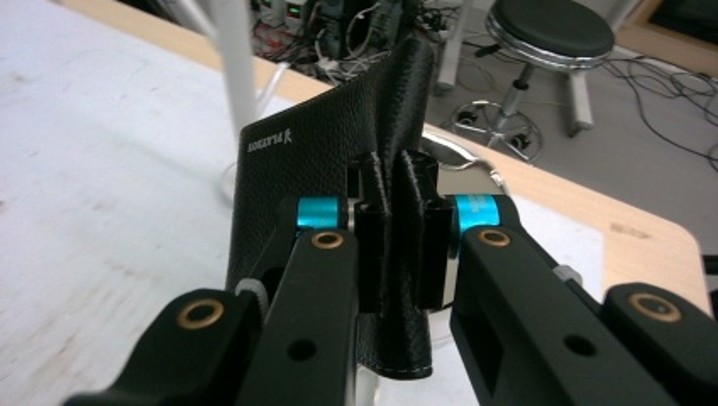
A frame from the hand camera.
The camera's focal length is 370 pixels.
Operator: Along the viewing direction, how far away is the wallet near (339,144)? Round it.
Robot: 0.13 meters
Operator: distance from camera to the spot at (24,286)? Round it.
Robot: 0.26 meters
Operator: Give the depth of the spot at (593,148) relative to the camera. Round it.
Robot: 1.52 meters
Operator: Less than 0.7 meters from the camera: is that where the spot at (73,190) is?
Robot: yes
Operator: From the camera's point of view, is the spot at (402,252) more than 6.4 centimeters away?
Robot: yes
